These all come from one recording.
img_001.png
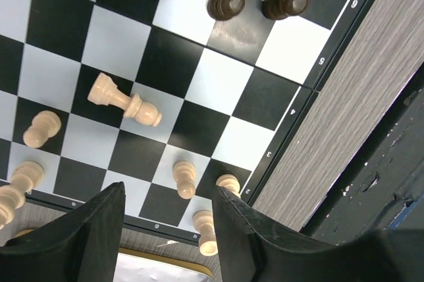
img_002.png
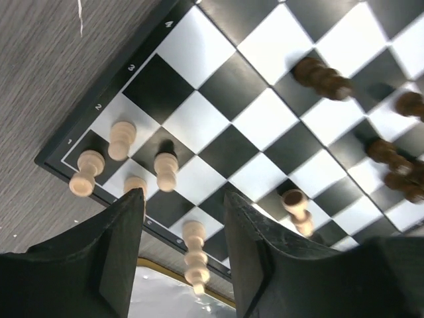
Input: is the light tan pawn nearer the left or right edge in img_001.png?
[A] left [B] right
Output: [A]
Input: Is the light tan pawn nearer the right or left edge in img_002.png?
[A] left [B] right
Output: [A]
